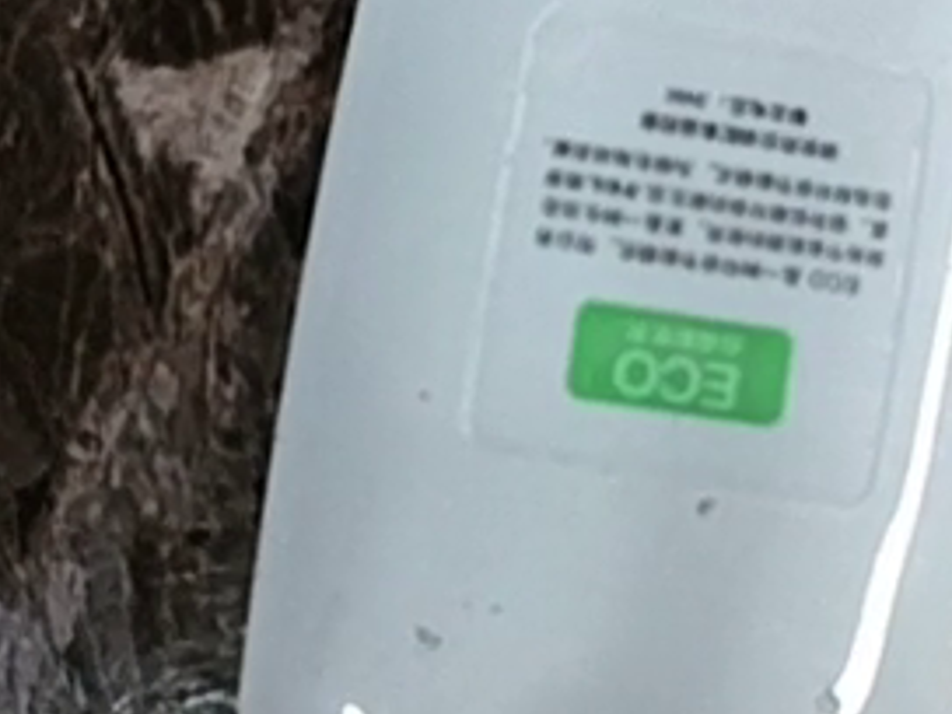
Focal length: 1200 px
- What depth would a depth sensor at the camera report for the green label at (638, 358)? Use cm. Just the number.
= 8.0
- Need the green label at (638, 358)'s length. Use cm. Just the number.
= 1.5
